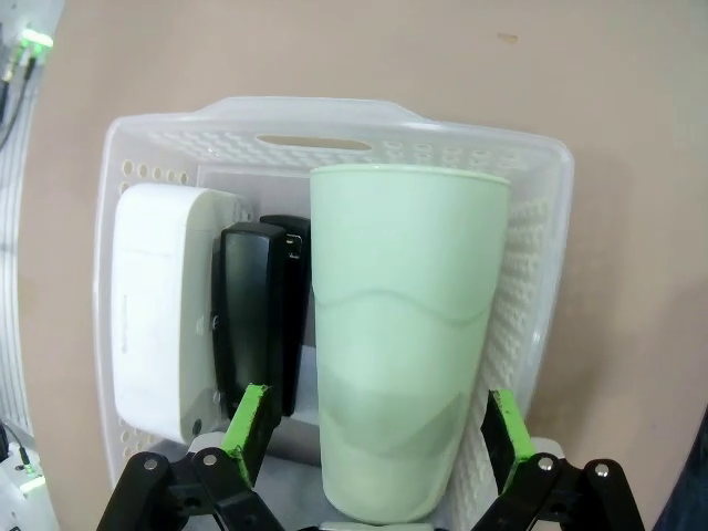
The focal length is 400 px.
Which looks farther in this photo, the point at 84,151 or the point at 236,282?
the point at 84,151

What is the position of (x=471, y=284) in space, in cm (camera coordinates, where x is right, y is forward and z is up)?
(4.2, 14.2, -0.4)

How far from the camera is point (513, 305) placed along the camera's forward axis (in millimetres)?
173

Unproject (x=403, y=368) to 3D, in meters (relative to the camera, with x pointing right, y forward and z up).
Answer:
(0.018, 0.146, -0.035)

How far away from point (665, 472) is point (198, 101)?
1.379 ft

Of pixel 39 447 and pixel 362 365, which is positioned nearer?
pixel 362 365

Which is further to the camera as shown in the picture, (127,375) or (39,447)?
(39,447)

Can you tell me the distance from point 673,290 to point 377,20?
0.248m

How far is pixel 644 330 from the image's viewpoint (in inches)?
7.83

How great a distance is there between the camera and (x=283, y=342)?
7.92 inches

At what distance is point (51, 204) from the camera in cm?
27.7

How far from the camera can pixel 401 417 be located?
15.1 cm

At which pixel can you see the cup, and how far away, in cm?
[406, 343], 14.3 cm

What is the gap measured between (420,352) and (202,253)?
110 millimetres

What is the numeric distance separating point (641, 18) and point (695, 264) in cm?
16.6

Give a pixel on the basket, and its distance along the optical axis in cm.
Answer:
(333, 123), 15.1 cm

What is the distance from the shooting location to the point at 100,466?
0.293m

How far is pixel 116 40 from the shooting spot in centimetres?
25.2

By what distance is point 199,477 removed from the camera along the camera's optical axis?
9.2 centimetres
